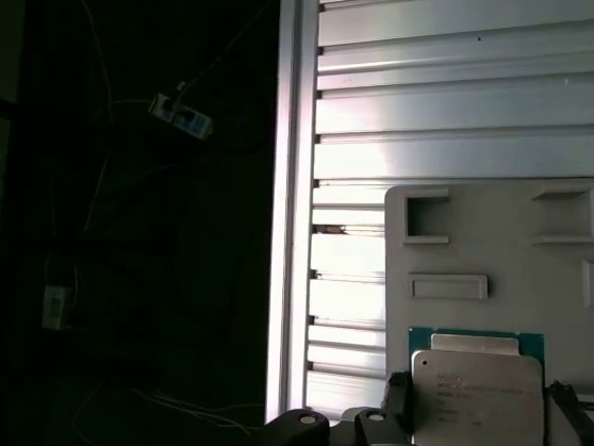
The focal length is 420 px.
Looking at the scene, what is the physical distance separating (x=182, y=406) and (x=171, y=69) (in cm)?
103.7

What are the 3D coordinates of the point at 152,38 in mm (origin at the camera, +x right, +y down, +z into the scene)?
(-466, -596, 1366)

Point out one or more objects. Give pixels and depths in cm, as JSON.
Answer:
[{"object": "grey tray", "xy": [510, 276], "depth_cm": 28.3}, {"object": "cpu", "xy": [477, 397], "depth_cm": 15.7}]

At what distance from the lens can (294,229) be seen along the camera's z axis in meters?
0.347

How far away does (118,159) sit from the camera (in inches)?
54.42

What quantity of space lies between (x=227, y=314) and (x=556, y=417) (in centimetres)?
114.2

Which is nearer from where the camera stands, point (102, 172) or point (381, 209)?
point (381, 209)

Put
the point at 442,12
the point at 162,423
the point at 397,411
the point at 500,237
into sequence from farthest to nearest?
the point at 162,423 → the point at 442,12 → the point at 500,237 → the point at 397,411

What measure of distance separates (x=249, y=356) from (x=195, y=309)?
8.45 inches

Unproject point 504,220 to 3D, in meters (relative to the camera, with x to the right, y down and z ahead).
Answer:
(0.141, -0.001, 0.287)

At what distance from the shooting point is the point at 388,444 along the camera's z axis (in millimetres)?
110

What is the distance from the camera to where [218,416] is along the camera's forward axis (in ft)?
3.994

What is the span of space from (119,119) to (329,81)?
1229 mm

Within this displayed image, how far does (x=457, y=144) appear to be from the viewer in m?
0.321

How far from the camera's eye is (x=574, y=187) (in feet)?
0.846

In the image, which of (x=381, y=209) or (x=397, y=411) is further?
(x=381, y=209)

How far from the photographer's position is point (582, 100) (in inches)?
11.50

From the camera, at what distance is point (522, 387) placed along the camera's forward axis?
0.501 feet
